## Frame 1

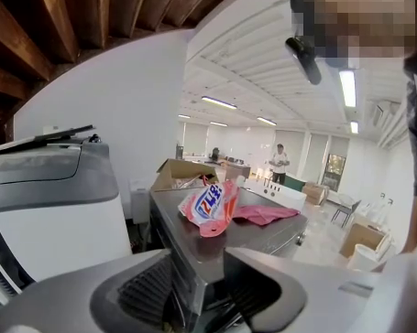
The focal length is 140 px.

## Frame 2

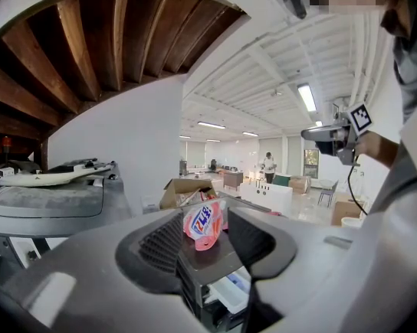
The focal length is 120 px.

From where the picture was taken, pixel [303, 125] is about 3.75m away.
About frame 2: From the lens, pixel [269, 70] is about 1.15m away.
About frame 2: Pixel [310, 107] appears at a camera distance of 1.76m.
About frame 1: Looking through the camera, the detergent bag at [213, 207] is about 0.40m away.
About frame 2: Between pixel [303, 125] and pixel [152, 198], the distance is 5.58m.
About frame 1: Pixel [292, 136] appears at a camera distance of 5.21m.
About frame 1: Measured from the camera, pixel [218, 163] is 5.41m away.
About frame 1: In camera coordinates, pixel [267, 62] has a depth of 1.97m.
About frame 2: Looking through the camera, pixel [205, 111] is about 3.32m away.
